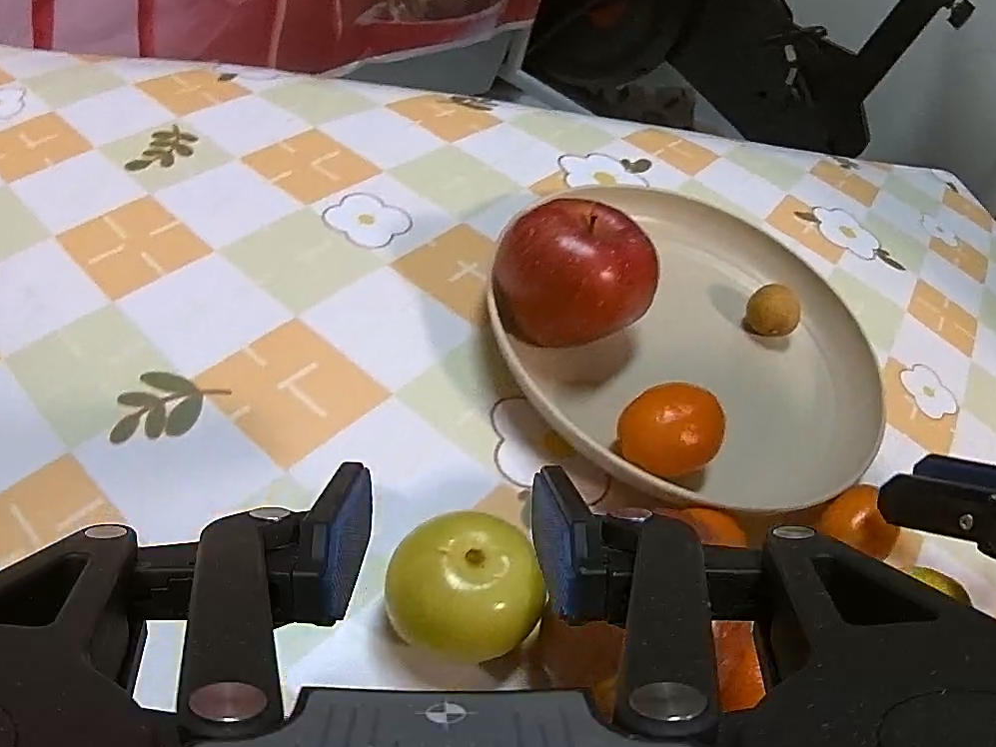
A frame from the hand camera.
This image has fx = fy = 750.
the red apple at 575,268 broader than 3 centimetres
yes

